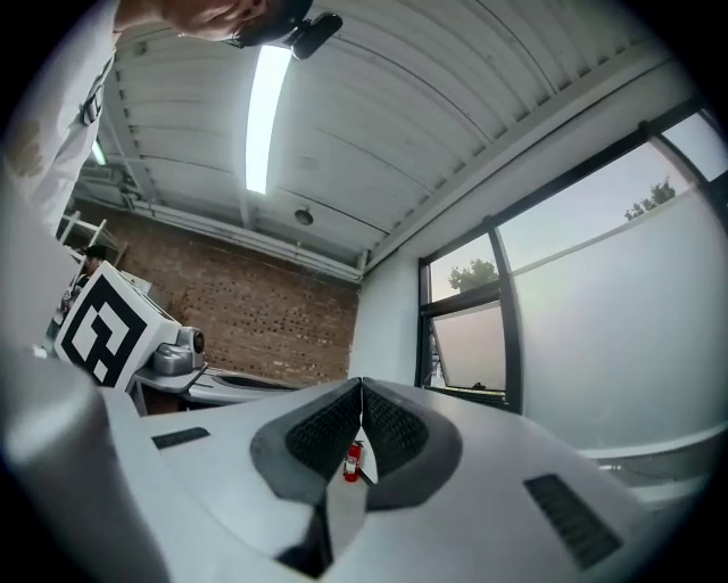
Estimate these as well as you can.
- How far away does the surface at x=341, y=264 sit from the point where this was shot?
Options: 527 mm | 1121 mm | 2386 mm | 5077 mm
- 2386 mm
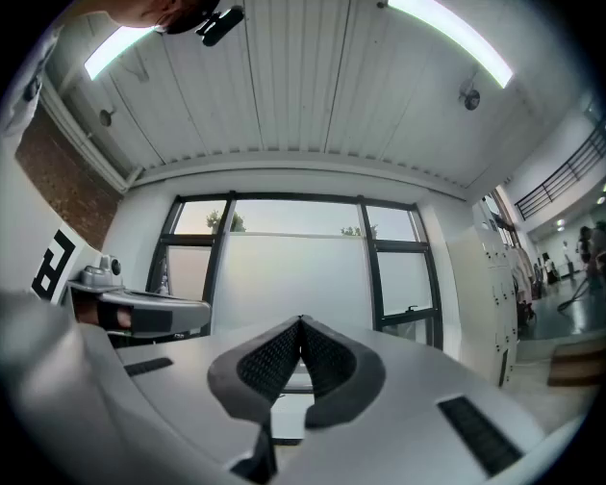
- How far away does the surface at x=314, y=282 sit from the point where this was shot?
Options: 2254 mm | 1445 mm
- 1445 mm
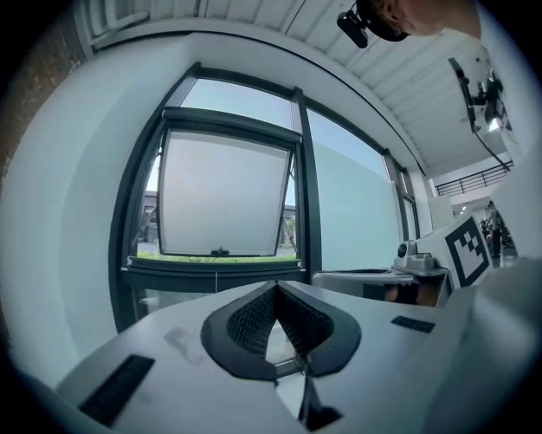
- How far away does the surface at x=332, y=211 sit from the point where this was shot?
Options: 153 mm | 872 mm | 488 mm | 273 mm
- 872 mm
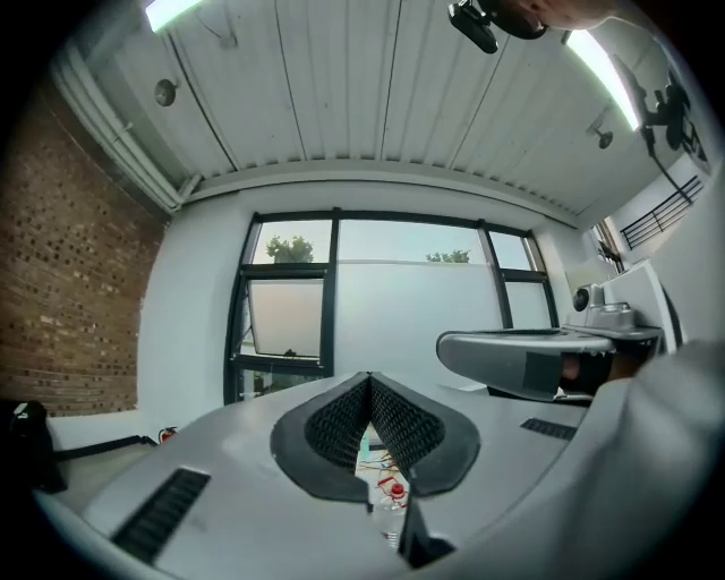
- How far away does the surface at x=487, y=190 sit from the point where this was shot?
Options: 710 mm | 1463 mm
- 1463 mm
